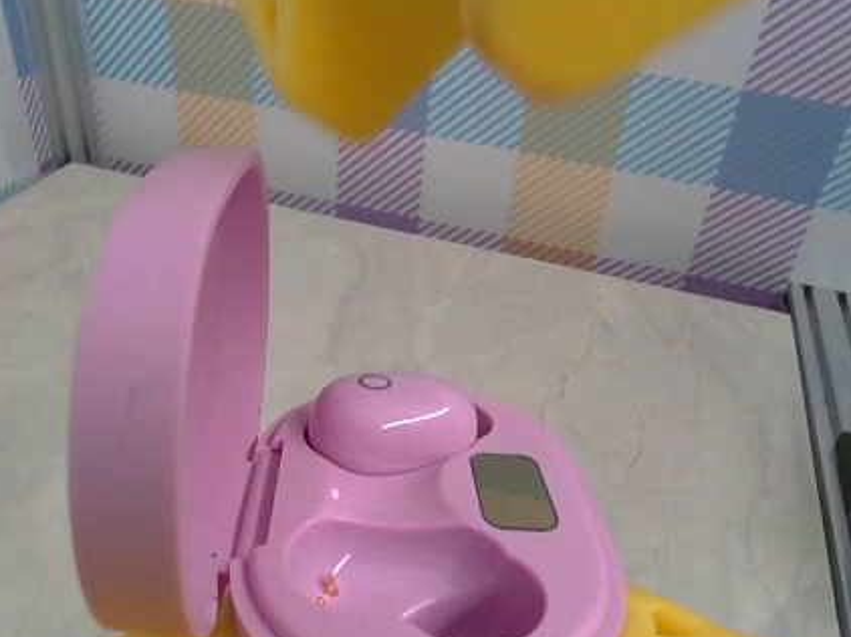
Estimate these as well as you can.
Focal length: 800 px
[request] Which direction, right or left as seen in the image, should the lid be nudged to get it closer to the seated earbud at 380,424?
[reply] right
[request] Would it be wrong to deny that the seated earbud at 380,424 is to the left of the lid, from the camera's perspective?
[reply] no
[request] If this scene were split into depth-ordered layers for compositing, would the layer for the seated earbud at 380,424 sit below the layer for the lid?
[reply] yes
